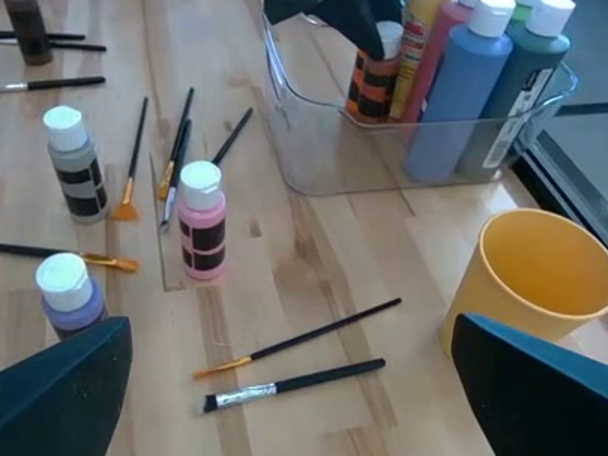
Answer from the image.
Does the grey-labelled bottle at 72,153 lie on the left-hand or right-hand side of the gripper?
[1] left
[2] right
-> [1] left
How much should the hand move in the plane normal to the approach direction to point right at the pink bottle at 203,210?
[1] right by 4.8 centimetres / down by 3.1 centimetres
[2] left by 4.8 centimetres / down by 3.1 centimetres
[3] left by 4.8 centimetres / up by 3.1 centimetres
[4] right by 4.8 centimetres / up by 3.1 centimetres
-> [2] left by 4.8 centimetres / down by 3.1 centimetres
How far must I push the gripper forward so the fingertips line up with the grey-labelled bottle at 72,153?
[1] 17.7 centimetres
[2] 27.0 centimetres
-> [2] 27.0 centimetres
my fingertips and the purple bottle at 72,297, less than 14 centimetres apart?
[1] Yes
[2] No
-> [2] No
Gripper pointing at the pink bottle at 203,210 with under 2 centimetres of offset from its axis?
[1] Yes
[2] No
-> [2] No
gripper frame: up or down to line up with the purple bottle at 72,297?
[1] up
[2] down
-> [2] down
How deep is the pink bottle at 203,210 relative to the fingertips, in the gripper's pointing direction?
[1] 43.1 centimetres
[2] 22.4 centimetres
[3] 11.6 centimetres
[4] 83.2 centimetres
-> [2] 22.4 centimetres
